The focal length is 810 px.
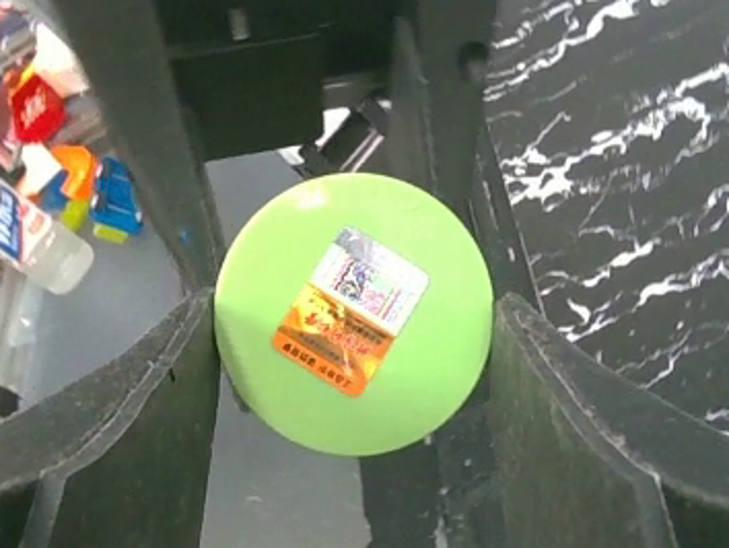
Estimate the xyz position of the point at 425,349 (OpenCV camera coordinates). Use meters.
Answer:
(0.011, 0.013, 0.143)

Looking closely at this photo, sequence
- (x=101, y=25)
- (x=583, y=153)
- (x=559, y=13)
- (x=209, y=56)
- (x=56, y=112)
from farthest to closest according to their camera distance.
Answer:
(x=56, y=112) → (x=559, y=13) → (x=583, y=153) → (x=209, y=56) → (x=101, y=25)

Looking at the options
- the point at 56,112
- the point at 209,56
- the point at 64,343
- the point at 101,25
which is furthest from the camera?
the point at 56,112

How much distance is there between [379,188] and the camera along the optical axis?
14.2 cm

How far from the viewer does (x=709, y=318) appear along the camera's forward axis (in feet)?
1.652

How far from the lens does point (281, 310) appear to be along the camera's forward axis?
5.50 inches

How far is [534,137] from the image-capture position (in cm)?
65.9

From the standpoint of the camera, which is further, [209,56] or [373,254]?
[209,56]

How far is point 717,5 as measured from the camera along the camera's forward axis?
629 mm

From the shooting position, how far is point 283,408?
14.1 cm

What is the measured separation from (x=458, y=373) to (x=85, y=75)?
10.0cm

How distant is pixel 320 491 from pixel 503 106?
0.353 meters

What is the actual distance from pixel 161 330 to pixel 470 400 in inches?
18.14

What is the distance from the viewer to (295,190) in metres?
0.140

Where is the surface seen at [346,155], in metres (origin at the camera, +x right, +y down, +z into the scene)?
(-0.012, -0.081, 0.545)

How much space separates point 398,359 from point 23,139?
103.5cm

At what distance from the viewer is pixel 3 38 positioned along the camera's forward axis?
4.284ft

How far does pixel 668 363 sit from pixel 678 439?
1.475 ft

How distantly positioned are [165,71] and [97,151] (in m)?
0.924

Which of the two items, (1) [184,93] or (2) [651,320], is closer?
(1) [184,93]

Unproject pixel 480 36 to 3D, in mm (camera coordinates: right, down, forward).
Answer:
(27, -55, 184)

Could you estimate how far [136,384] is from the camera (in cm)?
10.0

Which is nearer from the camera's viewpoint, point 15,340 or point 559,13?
point 559,13
